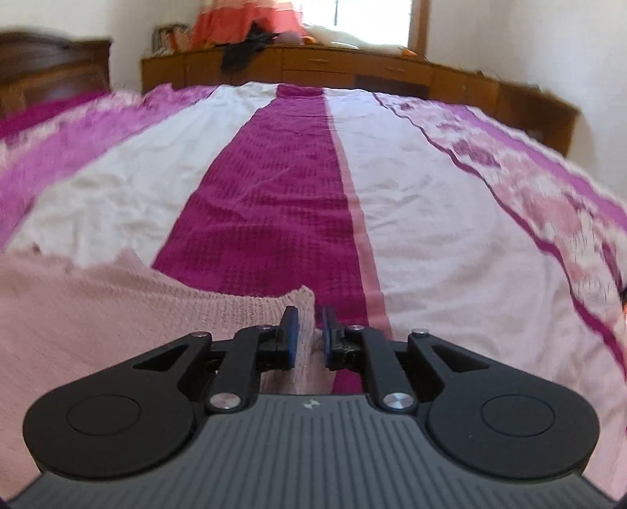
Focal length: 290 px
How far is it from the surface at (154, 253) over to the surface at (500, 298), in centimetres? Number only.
30

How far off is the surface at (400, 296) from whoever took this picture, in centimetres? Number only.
20

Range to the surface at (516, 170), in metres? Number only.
0.44

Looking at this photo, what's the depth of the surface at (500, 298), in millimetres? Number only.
195

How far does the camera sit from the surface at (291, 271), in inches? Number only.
9

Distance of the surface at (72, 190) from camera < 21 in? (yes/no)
yes

